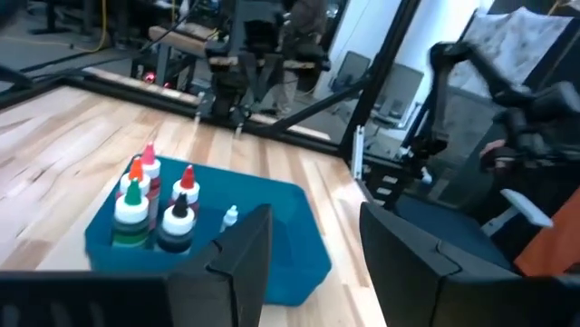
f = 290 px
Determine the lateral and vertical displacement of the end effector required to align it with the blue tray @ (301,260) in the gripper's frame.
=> 0.002m to the right / 0.205m down
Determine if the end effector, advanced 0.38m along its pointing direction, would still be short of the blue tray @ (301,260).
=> No
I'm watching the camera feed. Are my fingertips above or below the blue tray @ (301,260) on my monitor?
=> Above
